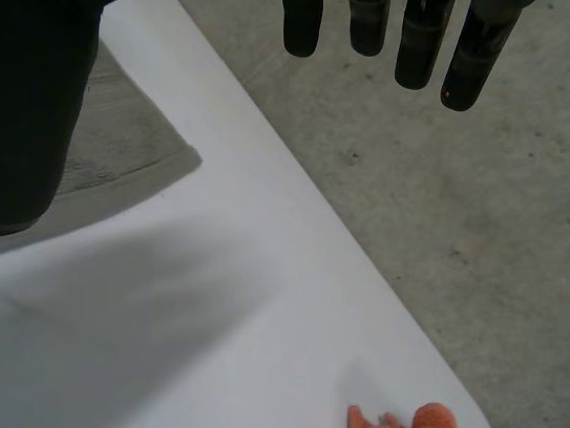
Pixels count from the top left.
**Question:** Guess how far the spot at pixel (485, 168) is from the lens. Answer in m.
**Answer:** Depth: 0.560 m.

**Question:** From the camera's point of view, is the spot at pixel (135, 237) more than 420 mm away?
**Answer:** nope

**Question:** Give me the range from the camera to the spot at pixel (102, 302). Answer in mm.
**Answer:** Its depth is about 219 mm.

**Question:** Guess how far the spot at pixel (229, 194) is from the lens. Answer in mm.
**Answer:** I'd estimate 402 mm.

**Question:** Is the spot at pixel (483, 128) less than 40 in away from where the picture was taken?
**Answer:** yep

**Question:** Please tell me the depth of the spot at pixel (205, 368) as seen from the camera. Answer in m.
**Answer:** Its depth is about 0.246 m.

